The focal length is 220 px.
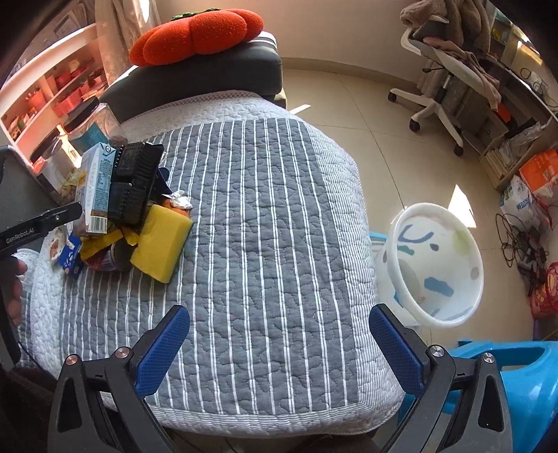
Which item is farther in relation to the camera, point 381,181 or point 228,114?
point 381,181

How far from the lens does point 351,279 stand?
256mm

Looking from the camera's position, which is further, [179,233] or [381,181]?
[381,181]

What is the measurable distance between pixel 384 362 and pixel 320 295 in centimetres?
12.7

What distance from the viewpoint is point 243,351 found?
0.727 ft

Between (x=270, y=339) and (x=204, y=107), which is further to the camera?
(x=204, y=107)

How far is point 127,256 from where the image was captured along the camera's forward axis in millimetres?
242

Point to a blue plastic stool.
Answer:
(523,383)

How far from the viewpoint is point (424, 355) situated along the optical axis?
0.201 feet

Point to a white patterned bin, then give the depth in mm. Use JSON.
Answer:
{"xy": [439, 264], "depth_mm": 329}

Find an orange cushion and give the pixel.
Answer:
[198,31]

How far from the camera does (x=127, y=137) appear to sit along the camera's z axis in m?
0.374

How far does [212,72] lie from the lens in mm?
379

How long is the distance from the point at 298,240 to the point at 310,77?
1316mm

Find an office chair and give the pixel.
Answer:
[443, 70]

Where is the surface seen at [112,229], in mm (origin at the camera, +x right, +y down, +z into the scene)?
(-222, -21, 220)

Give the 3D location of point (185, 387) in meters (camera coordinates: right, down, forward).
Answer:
(-0.114, 0.172, 0.198)

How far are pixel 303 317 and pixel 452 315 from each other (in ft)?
0.769

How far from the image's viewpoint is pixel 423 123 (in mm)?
915

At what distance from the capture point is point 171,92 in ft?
1.309

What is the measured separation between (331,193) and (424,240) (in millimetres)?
208
